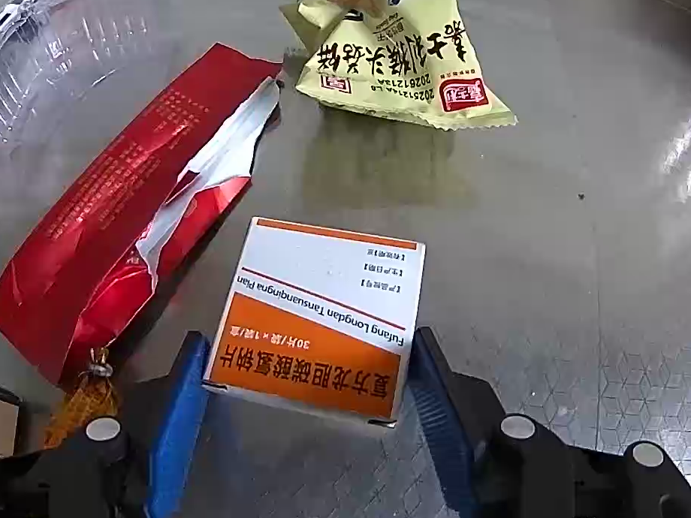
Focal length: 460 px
<question>Suppose a straight sweep across the picture passes the wrapper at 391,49 and then the red packet at 128,218. Does it end on the right or left side?</question>
<answer>left</answer>
<question>A curtain drawn across the picture starting from the left side would cover which first, the red packet at 128,218 or the wrapper?</question>
<answer>the red packet</answer>
